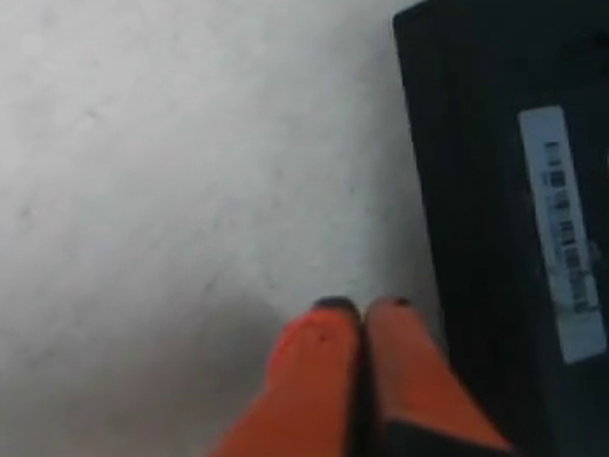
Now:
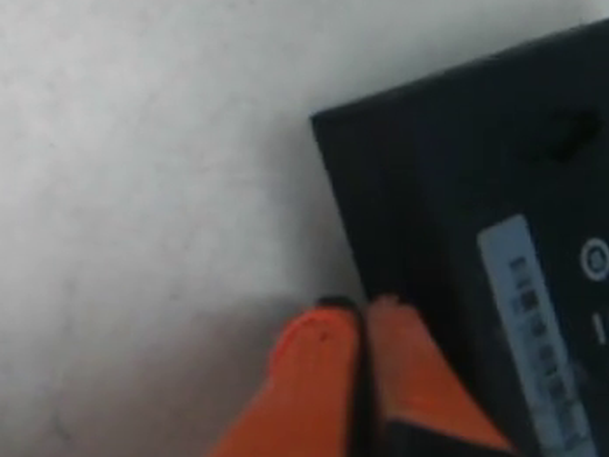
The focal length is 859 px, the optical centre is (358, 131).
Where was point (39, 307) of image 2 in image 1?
[250, 188]
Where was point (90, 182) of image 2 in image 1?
[287, 98]
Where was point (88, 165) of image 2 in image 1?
[286, 85]
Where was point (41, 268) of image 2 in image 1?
[252, 159]
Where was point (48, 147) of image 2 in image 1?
[258, 69]
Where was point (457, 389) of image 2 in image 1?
on the gripper
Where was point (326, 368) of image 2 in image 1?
on the gripper
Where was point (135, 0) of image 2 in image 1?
out of view
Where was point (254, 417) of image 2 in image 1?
on the gripper
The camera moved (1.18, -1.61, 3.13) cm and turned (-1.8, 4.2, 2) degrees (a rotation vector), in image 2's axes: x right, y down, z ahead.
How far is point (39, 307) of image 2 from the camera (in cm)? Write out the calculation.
Same point in image 1: (250, 188)
Lens distortion: small
With the camera's turn undone = (250, 188) rotated by (1.8, -4.2, -2) degrees = (187, 166)
Disparity in x = 187 − 39 = 148 px
Pixels from centre = 187 − 358 = -171 px
Depth = (focal length × move right − pixels from centre × move ahead) / disparity = (859 × 1.18 − (-171) × 3.13) / 148 = (1013.62 − (-535.23)) / 148 = 1548.85 / 148 = 10.5 cm
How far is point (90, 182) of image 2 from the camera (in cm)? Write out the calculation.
Same point in image 1: (287, 98)
Lens distortion: small
With the camera's turn undone = (287, 98) rotated by (1.8, -4.2, -2) degrees = (221, 74)
Disparity in x = 221 − 90 = 131 px
Pixels from centre = 221 − 358 = -137 px
Depth = (focal length × move right − pixels from centre × move ahead) / disparity = (859 × 1.18 − (-137) × 3.13) / 131 = (1013.62 − (-428.81)) / 131 = 1442.43 / 131 = 11.0 cm
